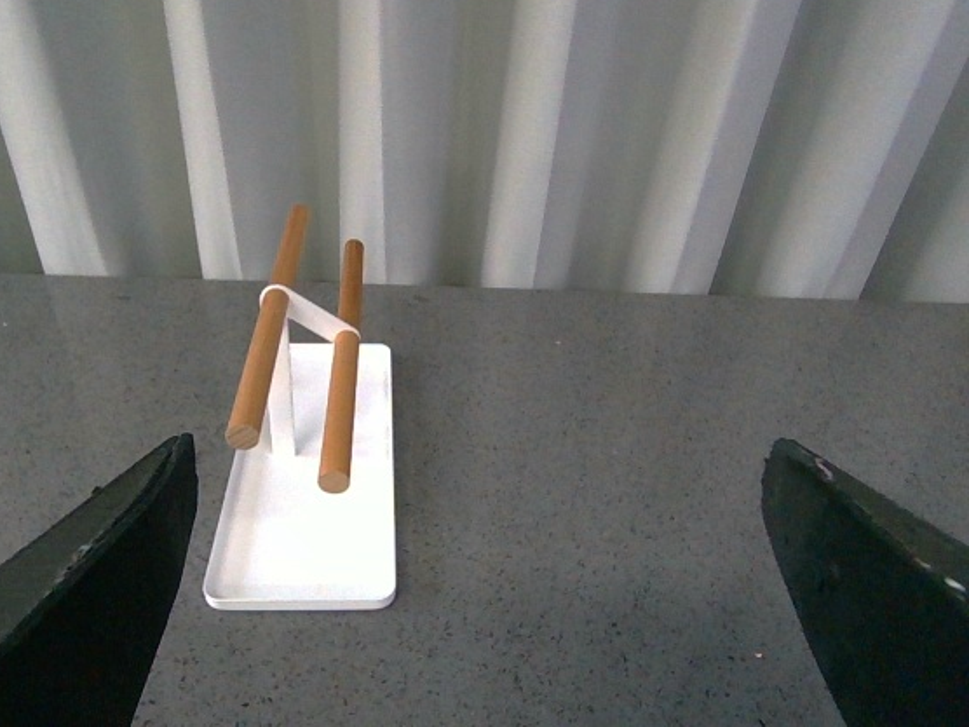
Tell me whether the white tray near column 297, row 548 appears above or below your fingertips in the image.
below
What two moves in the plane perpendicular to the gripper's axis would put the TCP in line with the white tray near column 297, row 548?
left: 0.077 meters, then down: 0.257 meters
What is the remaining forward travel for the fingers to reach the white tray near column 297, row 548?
0.214 meters
